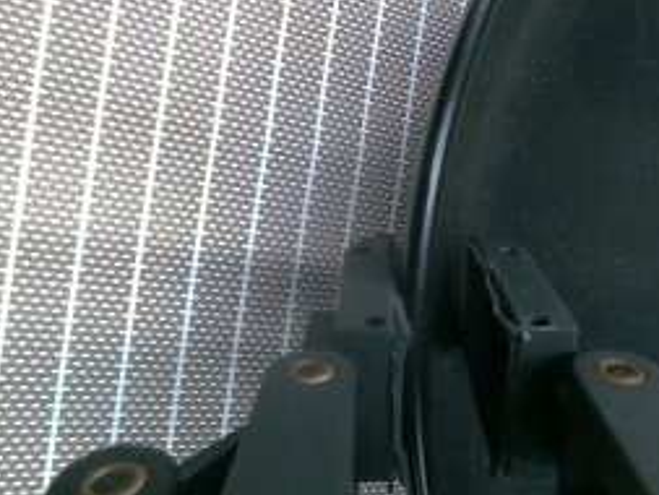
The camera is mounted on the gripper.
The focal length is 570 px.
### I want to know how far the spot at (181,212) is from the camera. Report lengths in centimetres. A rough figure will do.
14 cm

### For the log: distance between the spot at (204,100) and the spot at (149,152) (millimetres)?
18 mm

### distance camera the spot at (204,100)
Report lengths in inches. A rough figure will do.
6 in

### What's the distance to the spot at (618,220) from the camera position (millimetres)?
157 mm

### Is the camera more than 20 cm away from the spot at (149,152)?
no

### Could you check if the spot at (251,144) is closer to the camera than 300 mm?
yes

